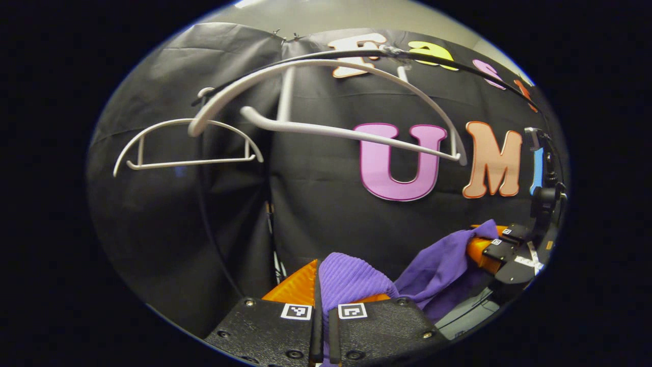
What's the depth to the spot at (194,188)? 332 mm
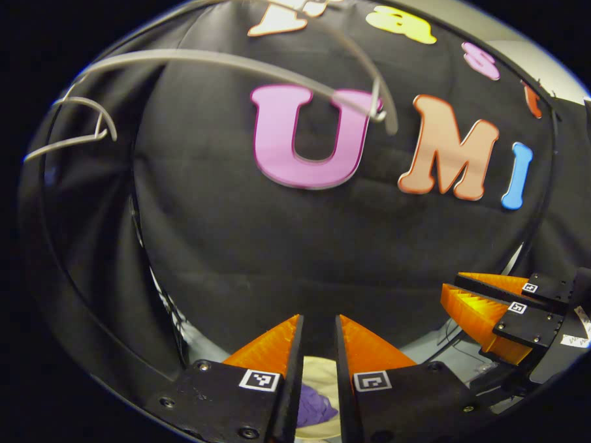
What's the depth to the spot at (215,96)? 394 mm
